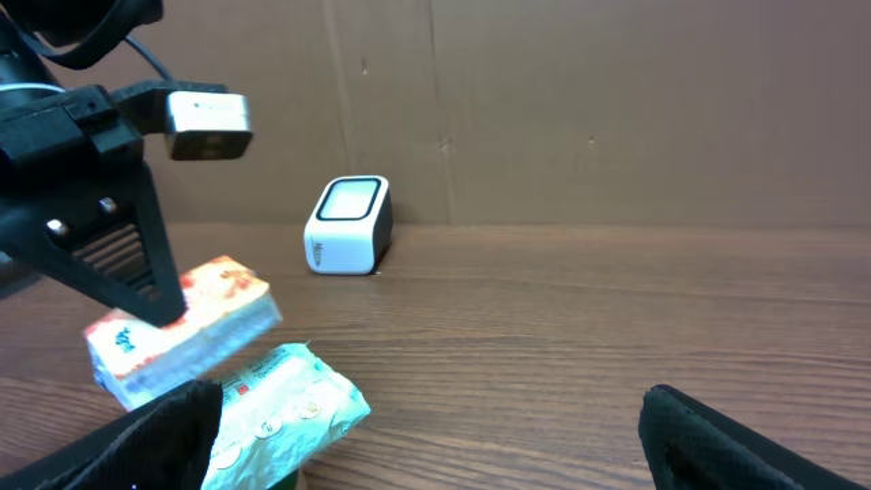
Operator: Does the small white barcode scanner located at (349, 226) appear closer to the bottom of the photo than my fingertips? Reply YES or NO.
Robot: NO
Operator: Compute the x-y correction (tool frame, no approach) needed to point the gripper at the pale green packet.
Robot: left 6.7cm and down 8.9cm
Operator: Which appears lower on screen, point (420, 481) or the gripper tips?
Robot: point (420, 481)
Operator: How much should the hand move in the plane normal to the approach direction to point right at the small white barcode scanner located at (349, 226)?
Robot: left 10.0cm and down 12.8cm
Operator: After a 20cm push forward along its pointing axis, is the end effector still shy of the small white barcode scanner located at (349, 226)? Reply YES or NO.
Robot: YES
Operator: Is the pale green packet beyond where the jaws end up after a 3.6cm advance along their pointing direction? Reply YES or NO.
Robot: YES
